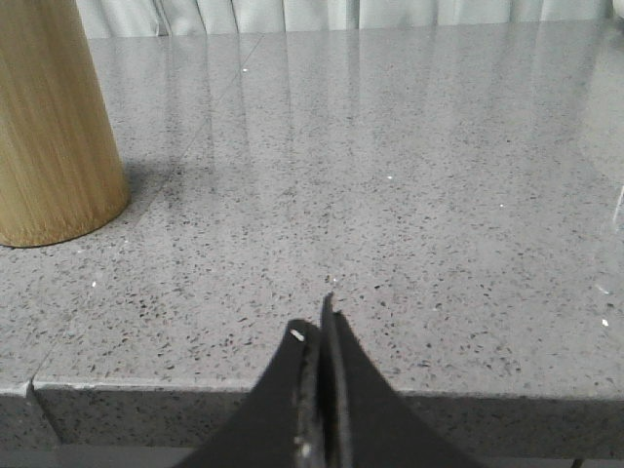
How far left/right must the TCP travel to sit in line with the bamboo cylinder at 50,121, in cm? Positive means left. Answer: 12.9
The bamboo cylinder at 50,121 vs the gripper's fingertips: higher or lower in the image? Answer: higher
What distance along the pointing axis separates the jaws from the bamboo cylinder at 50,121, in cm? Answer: 13.8
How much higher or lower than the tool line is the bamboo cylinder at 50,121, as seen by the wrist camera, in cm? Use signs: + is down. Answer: -3.5
